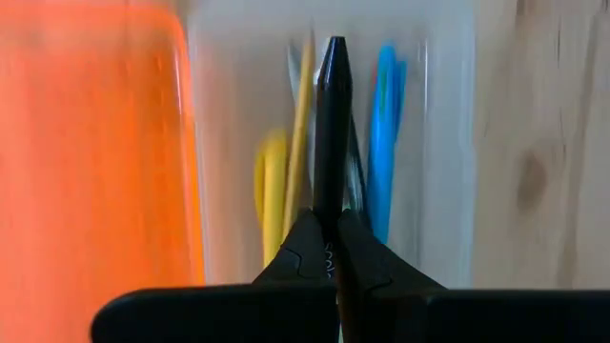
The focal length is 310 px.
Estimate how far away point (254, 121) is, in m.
0.17
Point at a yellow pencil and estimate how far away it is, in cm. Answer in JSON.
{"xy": [306, 89], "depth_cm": 16.6}
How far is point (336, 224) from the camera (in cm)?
9.4
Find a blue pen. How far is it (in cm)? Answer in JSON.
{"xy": [388, 100], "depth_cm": 16.5}
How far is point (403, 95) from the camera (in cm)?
17.1
